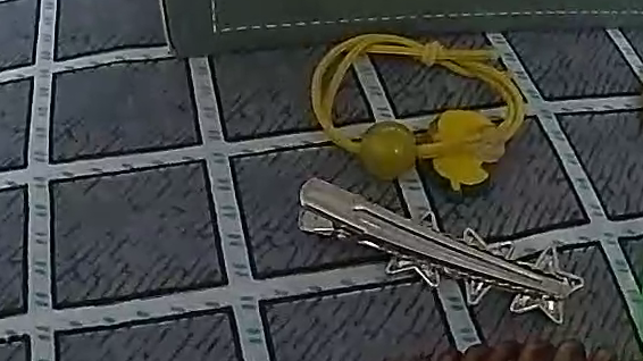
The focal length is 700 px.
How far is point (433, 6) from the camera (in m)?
0.183
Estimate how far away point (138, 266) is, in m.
0.150
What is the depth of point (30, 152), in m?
0.168
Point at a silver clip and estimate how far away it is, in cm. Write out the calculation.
Pixel: (485, 267)
Edge pixels: (298, 213), (573, 292)
Apparent size = √((573 − 298)² + (292 − 213)²) = 286 px
Actual size ≈ 6.3 cm
Distance = focal length × actual size / apparent size = 700 × 6.3 / 286 = 15.4 cm
